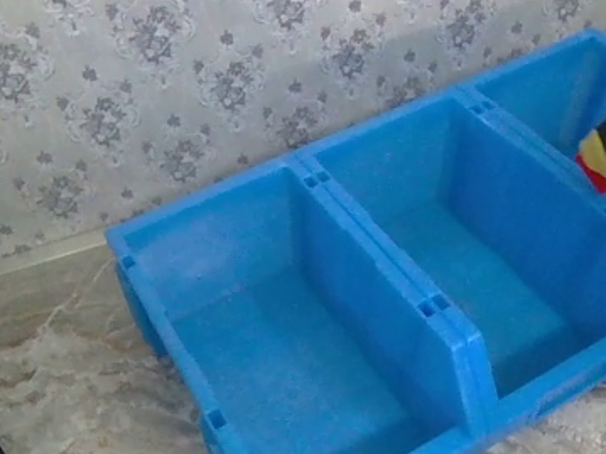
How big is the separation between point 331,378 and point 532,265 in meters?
0.19

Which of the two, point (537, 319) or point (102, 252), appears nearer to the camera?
point (537, 319)

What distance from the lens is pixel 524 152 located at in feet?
1.65

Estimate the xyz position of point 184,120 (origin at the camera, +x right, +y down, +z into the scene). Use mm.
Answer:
(-106, -94, 599)

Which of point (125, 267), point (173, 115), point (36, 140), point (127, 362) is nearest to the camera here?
point (125, 267)

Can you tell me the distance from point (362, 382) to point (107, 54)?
1.063 feet

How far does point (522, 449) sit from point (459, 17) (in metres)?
0.40

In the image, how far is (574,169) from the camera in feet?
1.58

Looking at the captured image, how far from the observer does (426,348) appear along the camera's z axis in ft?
1.35

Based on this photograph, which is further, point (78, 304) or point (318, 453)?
point (78, 304)

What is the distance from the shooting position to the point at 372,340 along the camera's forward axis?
484 mm

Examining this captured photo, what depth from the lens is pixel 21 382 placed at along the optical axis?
0.50 metres

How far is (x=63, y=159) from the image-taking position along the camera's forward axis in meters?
0.57

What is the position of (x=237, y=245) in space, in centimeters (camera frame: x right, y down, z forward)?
(-5.2, 1.5, 51.7)

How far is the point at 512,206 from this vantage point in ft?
1.75

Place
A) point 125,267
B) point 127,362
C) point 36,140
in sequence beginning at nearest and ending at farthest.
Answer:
1. point 125,267
2. point 127,362
3. point 36,140

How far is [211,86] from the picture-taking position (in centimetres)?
58.7

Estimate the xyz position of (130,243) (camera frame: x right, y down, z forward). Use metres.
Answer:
(-0.120, 0.012, 0.457)

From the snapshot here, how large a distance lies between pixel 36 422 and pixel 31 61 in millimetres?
276

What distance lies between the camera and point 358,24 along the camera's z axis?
604mm

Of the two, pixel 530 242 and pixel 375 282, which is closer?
pixel 375 282

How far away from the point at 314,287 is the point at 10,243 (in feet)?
0.96

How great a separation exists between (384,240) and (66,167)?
30.4 centimetres
